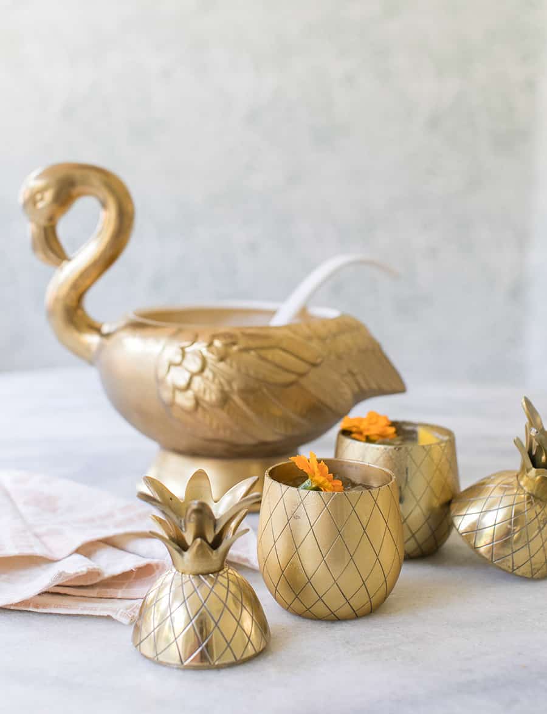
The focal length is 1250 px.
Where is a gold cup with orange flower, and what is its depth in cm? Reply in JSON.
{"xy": [329, 536], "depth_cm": 73.0}
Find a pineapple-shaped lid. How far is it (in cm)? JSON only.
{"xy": [200, 581], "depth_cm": 70.3}
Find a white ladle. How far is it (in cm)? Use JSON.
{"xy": [318, 282], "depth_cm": 100.5}
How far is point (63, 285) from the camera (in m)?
0.979
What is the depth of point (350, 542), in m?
0.731
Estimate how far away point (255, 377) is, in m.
0.890
